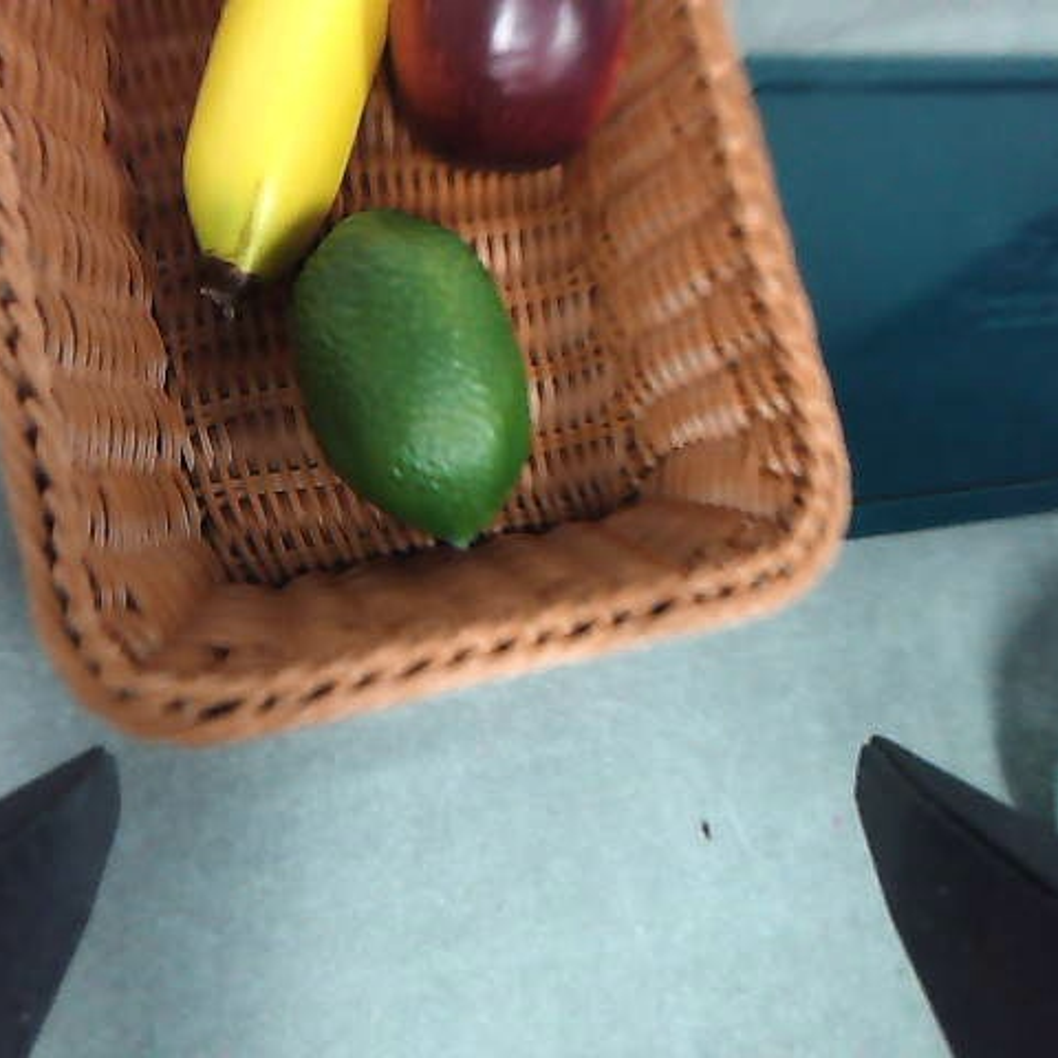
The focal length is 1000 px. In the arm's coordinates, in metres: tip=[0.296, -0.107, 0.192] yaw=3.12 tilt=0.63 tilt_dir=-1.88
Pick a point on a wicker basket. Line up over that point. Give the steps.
Wicker basket: at (435, 640)
Where the gripper would land: (377, 774)
Offset right in the picture ≈ 0.006 m
Offset up in the picture ≈ 0.030 m
Picture right, in the arm's axes = (cos(yaw), sin(yaw)) = (cos(3.12), sin(3.12)) = (-1.000, 0.022)
Picture up, in the arm's axes = (-sin(yaw), cos(yaw)) = (-0.022, -1.000)
Move = offset right * picture right + offset up * picture up = 0.006 * (-1.000, 0.022) + 0.030 * (-0.022, -1.000) = (-0.007, -0.030) m
Goal = tip + move = (0.296, -0.107) + (-0.007, -0.030) = (0.289, -0.137) m
Distance to move = sqrt((-0.007)^2 + (-0.030)^2) = 0.031 m
Lined up already (within 0.02 m)? 0.031 >= 0.02, so no
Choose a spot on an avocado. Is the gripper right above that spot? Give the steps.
Avocado: at (413, 371)
Where the gripper would land: (377, 774)
Offset right in the picture ≈ 0.000 m
Offset up in the picture ≈ 0.094 m
Picture right, in the arm's axes = (cos(yaw), sin(yaw)) = (cos(3.12), sin(3.12)) = (-1.000, 0.022)
Picture up, in the arm's axes = (-sin(yaw), cos(yaw)) = (-0.022, -1.000)
Move = offset right * picture right + offset up * picture up = 0.000 * (-1.000, 0.022) + 0.094 * (-0.022, -1.000) = (-0.002, -0.094) m
Goal = tip + move = (0.296, -0.107) + (-0.002, -0.094) = (0.294, -0.201) m
Distance to move = sqrt((-0.002)^2 + (-0.094)^2) = 0.094 m
Lined up (within 0.02 m)? 0.094 >= 0.02, so no
